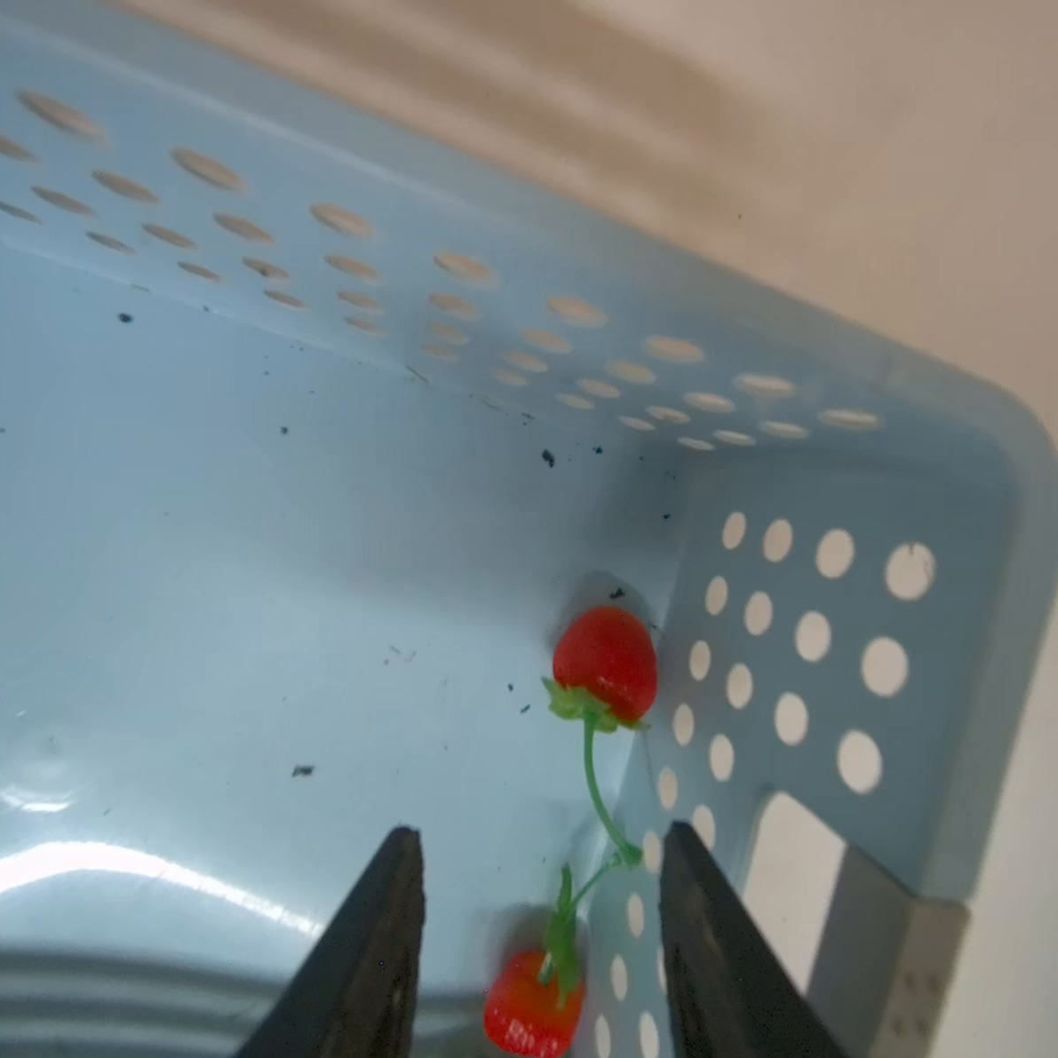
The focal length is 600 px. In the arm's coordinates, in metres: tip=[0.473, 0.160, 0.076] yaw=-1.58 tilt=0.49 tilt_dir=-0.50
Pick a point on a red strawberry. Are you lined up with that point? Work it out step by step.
Red strawberry: pixel (532, 1015)
Where the gripper would land: (469, 736)
Error right in the picture ≈ 0.015 m
Error up in the picture ≈ -0.063 m
Picture right, in the arm's axes = (cos(yaw), sin(yaw)) = (cos(-1.58), sin(-1.58)) = (-0.009, -1.000)
Picture up, in the arm's axes = (-sin(yaw), cos(yaw)) = (1.000, -0.009)
Move = error right * picture right + error up * picture up = 0.015 * (-0.009, -1.000) + (-0.063) * (1.000, -0.009) = (-0.063, -0.014) m
Target = tip + move = (0.473, 0.160) + (-0.063, -0.014) = (0.410, 0.146) m
Length of the move = sqrt((-0.063)^2 + (-0.014)^2) = 0.065 m
Lined up (within 0.02 m)? 0.065 >= 0.02, so no
